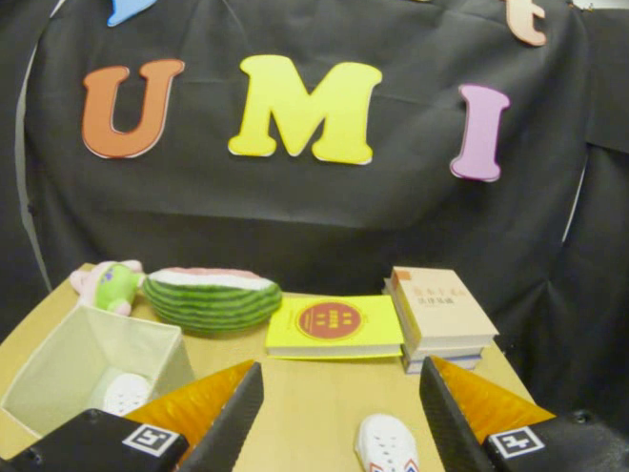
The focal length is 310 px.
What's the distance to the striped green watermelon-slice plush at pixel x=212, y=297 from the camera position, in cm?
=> 52.6cm
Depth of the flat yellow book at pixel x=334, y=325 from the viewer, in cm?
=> 60.0cm
